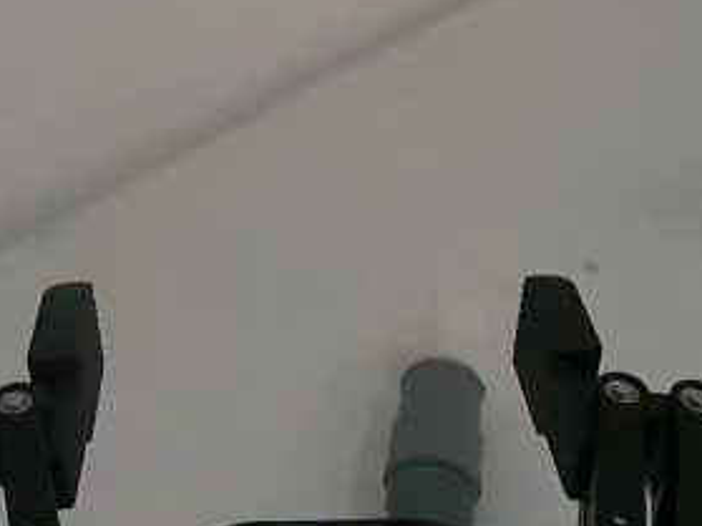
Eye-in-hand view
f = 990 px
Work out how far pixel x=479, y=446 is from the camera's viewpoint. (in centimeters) 26.8 centimeters
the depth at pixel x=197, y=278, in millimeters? 328 millimeters
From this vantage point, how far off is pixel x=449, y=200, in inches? 14.1 inches
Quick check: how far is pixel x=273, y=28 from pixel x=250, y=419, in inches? 8.2 inches
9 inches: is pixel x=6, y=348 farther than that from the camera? yes
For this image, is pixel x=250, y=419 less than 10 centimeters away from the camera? no
